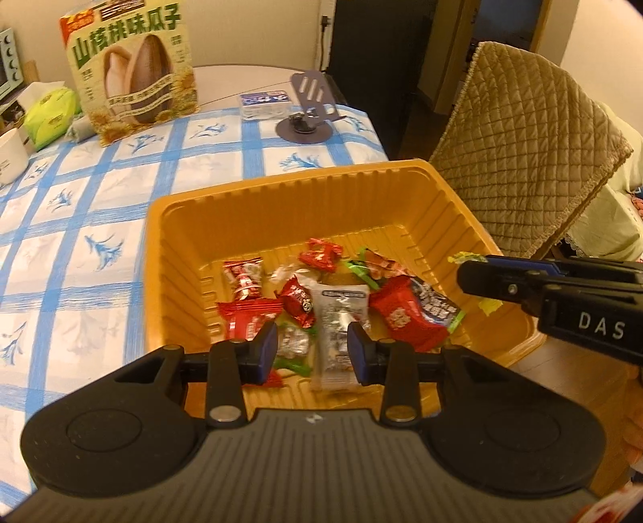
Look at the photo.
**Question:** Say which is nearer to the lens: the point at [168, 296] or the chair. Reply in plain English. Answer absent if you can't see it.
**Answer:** Pretty sure it's the point at [168, 296].

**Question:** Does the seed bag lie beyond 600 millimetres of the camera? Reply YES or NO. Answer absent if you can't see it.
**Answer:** NO

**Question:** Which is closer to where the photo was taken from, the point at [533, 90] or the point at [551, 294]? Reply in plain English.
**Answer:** The point at [551, 294] is closer to the camera.

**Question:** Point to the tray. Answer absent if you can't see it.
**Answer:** [281, 185]

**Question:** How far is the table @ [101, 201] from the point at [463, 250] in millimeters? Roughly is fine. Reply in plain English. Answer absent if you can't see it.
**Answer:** I'd say 427 millimetres.

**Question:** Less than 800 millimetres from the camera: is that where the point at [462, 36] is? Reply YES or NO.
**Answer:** NO

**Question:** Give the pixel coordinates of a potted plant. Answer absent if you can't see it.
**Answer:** absent

